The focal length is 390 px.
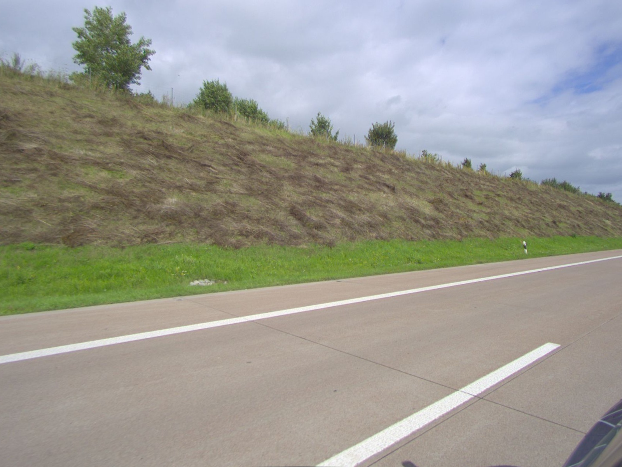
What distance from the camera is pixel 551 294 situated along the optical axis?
9.25 m

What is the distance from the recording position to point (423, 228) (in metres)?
26.2

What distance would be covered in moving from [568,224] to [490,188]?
1107 centimetres

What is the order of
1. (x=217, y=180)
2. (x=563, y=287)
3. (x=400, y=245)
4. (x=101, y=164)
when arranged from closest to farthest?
(x=563, y=287) < (x=101, y=164) < (x=217, y=180) < (x=400, y=245)

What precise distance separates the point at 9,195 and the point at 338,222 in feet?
47.3

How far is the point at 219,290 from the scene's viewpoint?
9389 mm

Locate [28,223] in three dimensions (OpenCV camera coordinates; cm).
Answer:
(-875, -30, 1173)

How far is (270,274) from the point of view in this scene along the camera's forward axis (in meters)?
13.5

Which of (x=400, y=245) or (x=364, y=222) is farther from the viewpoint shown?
(x=364, y=222)

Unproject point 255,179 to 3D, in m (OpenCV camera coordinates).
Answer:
(-3.13, -2.87, 21.39)

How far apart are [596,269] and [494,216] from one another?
22.3 metres

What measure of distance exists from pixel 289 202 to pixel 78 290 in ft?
41.6

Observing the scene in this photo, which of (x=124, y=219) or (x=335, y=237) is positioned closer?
(x=124, y=219)

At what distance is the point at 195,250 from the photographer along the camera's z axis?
13.8m

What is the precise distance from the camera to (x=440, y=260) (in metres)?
19.0

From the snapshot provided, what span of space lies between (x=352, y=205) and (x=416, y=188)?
40.5 ft

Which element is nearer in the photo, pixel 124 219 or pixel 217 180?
pixel 124 219

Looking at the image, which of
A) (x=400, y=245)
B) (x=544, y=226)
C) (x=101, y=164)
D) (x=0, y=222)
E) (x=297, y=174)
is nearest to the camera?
(x=0, y=222)

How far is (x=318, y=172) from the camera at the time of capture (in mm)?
27138

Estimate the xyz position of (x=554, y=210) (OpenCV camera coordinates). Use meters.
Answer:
(32.52, -2.98, 52.47)

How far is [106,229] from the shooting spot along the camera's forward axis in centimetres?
1297

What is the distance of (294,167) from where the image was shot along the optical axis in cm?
2600

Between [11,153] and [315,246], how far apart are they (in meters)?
12.5
